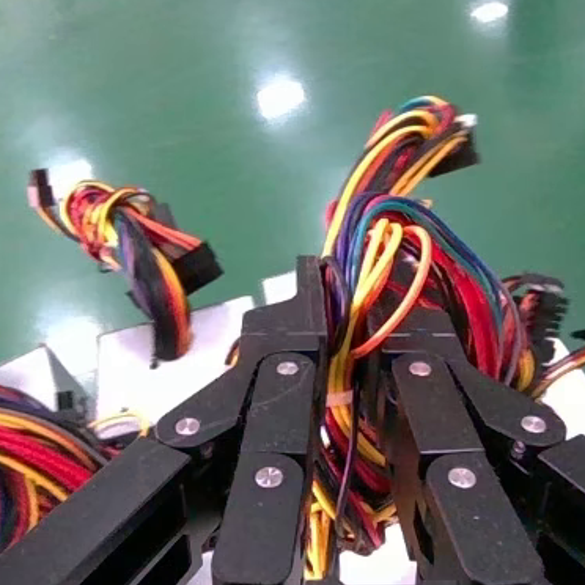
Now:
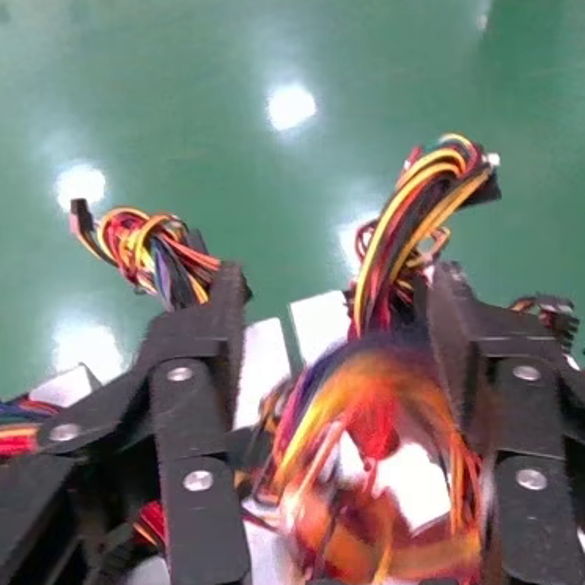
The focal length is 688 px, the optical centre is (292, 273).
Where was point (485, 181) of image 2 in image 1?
[460, 143]
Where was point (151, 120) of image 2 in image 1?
[137, 107]
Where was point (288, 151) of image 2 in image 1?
[276, 139]
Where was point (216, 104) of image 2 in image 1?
[202, 91]
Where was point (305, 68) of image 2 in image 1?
[293, 55]
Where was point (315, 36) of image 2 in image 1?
[303, 23]
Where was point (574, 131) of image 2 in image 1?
[564, 118]
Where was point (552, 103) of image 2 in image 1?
[542, 90]
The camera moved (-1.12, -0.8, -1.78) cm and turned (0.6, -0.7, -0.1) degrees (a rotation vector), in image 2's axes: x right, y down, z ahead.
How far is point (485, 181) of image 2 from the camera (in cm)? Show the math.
Same point in image 1: (460, 143)
Lens distortion: small
With the camera's turn undone = (460, 143) rotated by (-0.6, 0.7, 0.1) degrees = (469, 150)
Parallax in y = 150 − 181 = -31 px
Pixels from centre = 150 − 273 = -123 px
Depth = (focal length × move down − pixels from centre × move ahead) ÷ parallax = (688 × (-0.8) − (-123) × (-1.78)) ÷ (-31) = (-550.4 − 218.94) ÷ (-31) = -769.34 ÷ (-31) = 24.8 cm
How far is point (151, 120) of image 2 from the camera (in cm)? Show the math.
Same point in image 1: (137, 107)
Lens distortion: small
With the camera's turn undone = (137, 107) rotated by (-0.6, 0.7, 0.1) degrees = (146, 115)
Parallax in x = 146 − 151 = -5 px, too small to triangulate
Estimated depth ≈ 190.5 cm
